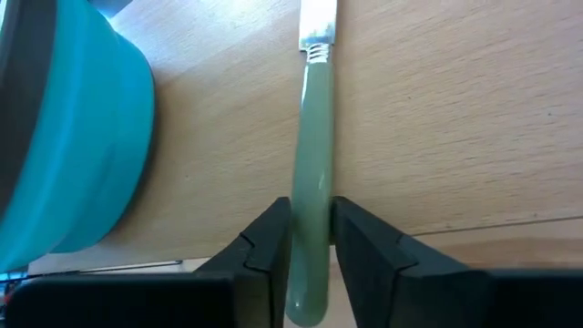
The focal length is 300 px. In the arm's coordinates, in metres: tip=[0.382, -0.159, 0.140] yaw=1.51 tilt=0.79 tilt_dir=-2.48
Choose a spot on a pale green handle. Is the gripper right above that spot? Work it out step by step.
Pale green handle: pixel (306, 303)
Spot straight below the gripper: (318, 213)
Error right in the picture ≈ 0.002 m
Error up in the picture ≈ -0.029 m
Picture right, in the arm's axes = (cos(yaw), sin(yaw)) = (cos(1.51), sin(1.51)) = (0.061, 0.998)
Picture up, in the arm's axes = (-sin(yaw), cos(yaw)) = (-0.998, 0.061)
Move = error right × picture right + error up × picture up = 0.002 × (0.061, 0.998) + (-0.029) × (-0.998, 0.061) = (0.029, 0.000) m
Target = tip + move = (0.382, -0.159) + (0.029, 0.000) = (0.411, -0.159) m
Distance to move = √(0.029² + 0.000²) = 0.029 m
Lined up (within 0.02 m)? 0.029 ≥ 0.02, so no
